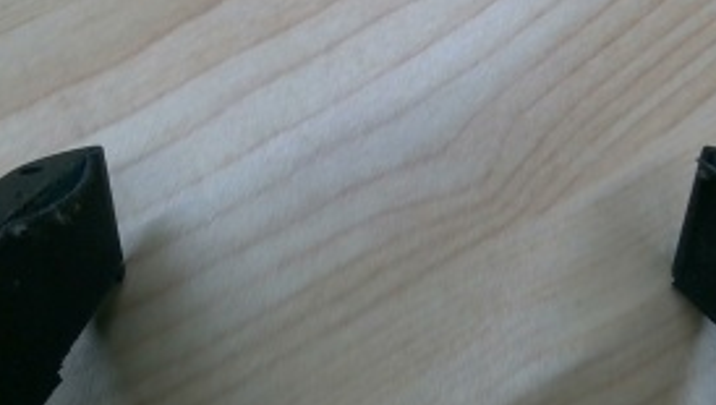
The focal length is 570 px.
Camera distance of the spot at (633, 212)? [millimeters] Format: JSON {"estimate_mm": 101}
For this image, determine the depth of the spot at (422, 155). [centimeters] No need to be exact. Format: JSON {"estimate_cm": 10}
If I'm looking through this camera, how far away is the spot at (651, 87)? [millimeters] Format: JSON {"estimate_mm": 111}
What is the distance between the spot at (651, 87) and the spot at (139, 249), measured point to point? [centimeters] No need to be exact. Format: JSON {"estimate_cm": 10}
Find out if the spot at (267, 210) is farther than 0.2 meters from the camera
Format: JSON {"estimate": false}
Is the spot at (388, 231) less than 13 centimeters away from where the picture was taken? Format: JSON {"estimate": true}
